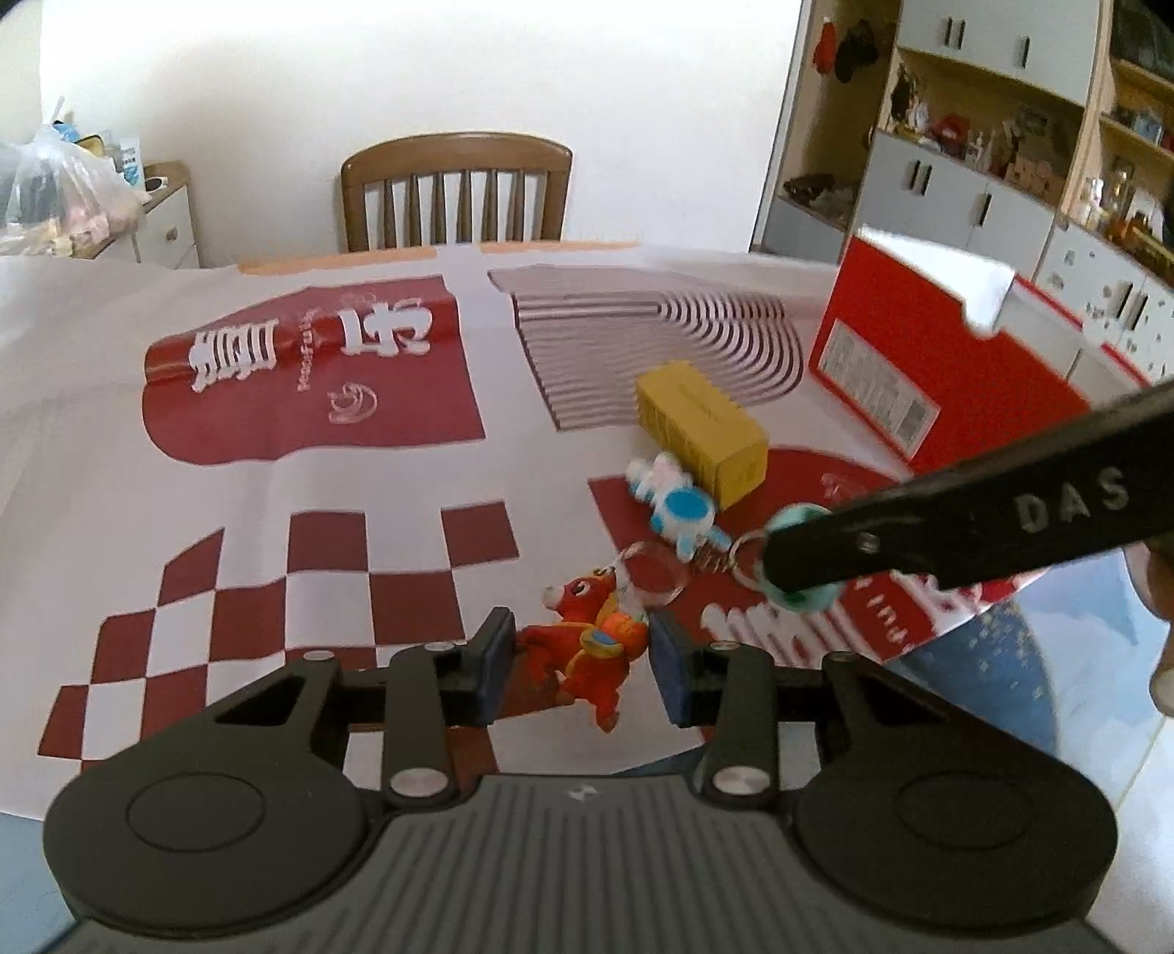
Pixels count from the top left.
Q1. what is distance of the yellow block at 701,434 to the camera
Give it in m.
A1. approx. 0.240 m

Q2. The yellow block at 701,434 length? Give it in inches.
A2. approx. 3.1 in

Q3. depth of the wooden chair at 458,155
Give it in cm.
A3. approx. 89.7 cm

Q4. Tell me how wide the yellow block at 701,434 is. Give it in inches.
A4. approx. 1.5 in

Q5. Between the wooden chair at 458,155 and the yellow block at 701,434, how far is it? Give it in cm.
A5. approx. 94.3 cm

